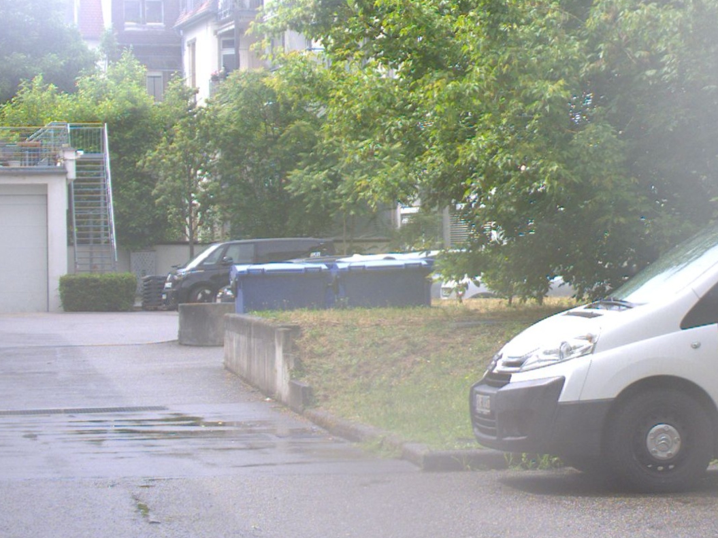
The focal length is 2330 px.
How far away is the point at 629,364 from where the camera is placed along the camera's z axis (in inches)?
563

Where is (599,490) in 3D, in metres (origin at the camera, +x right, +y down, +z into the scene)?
(1.48, 1.35, 14.29)

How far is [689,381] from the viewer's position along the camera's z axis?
1473 centimetres

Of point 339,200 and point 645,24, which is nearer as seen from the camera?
point 645,24

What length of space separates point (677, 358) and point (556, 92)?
7.84 meters

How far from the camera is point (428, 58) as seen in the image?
86.2 feet

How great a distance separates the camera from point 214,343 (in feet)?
112

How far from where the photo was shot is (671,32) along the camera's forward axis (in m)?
21.4

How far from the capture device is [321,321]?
2454 centimetres

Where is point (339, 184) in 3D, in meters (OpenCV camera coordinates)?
(-0.60, -2.51, 70.12)

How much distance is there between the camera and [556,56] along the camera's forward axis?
73.3 ft

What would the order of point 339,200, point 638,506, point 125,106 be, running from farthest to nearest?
point 125,106, point 339,200, point 638,506

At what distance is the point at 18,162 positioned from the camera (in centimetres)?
6501

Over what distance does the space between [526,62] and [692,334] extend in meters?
7.96

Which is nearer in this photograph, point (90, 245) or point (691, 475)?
point (691, 475)

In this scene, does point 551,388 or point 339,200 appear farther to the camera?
point 339,200

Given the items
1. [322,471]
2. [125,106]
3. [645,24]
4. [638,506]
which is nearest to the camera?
[638,506]

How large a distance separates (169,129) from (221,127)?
5544 millimetres

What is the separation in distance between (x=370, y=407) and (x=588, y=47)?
3.98 m

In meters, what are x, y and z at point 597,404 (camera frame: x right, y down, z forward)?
(1.46, 0.82, 14.24)

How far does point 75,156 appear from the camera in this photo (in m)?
65.4

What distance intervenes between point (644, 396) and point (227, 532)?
3.61 m

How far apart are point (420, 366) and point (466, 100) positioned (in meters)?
2.60
